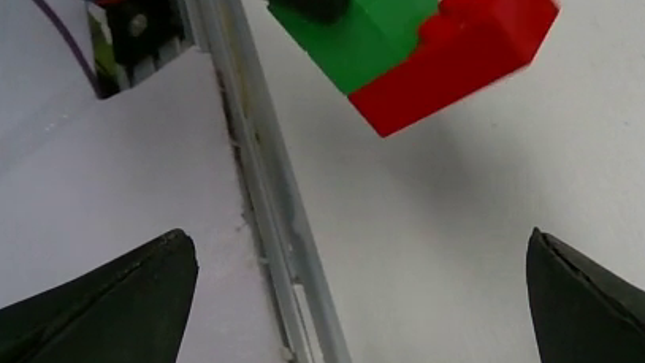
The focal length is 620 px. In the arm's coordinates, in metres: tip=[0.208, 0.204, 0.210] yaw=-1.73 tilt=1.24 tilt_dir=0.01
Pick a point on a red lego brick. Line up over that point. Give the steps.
Red lego brick: pixel (487, 32)
Going straight down, the gripper lands at: (549, 317)
Error right in the image: about 0.030 m (measured in the arm's xy plane; from this camera angle, the point appears left of the landing spot)
Error up in the image: about 0.058 m
Image right, in the arm's axes = (cos(yaw), sin(yaw)) = (cos(-1.73), sin(-1.73)) = (-0.159, -0.987)
Image up, in the arm's axes = (-sin(yaw), cos(yaw)) = (0.987, -0.159)
Move = error right * image right + error up * image up = 0.030 * (-0.159, -0.987) + 0.058 * (0.987, -0.159) = (0.052, -0.039) m
Target = tip + move = (0.208, 0.204) + (0.052, -0.039) = (0.260, 0.165) m
Length of the move = sqrt(0.052^2 + (-0.039)^2) = 0.065 m
Lined up to begin with (within 0.02 m)? 0.065 >= 0.02, so no
